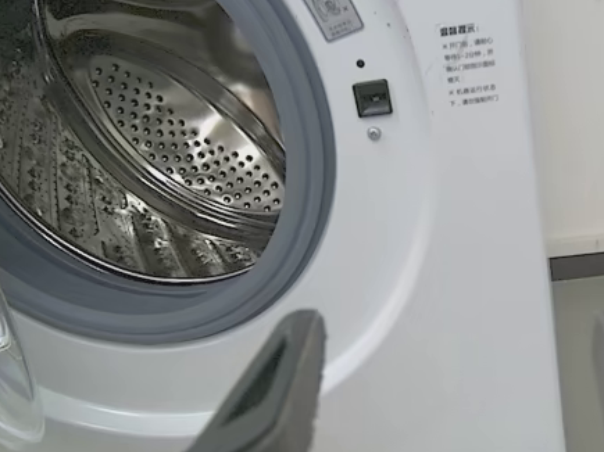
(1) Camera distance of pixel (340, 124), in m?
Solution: 0.457 meters
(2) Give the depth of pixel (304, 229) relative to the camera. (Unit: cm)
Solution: 49.6 centimeters
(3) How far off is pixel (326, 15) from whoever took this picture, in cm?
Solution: 43.0 centimeters
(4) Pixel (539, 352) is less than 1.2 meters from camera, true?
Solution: yes
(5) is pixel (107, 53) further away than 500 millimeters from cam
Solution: yes
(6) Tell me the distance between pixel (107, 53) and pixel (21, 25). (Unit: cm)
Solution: 9.0 centimeters
